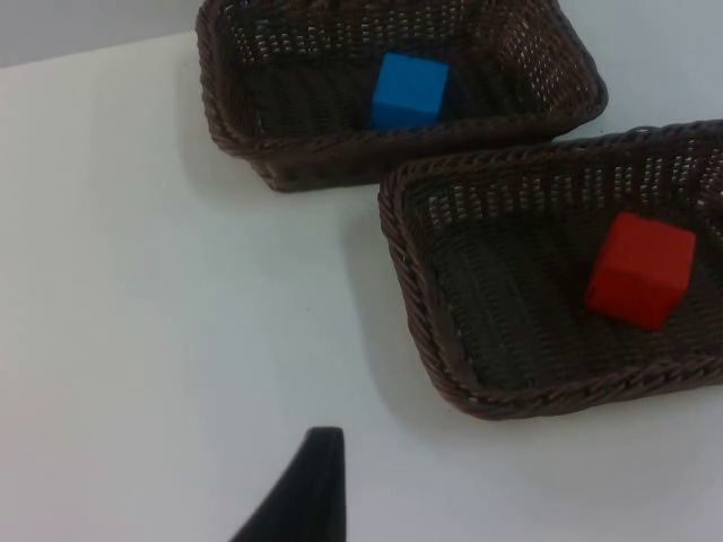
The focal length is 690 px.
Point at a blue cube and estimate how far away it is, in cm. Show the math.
Location: (409, 92)
Opposite edges: (374, 90), (443, 102)
Size in the image = √((443 - 374)² + (102 - 90)²) = 70 px
Real size ≈ 5.1 cm
Distance = focal length · real size / size in the image = 690 · 5.1 / 70 = 50.3 cm
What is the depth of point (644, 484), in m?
0.411
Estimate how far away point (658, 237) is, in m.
0.440
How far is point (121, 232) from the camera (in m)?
0.506
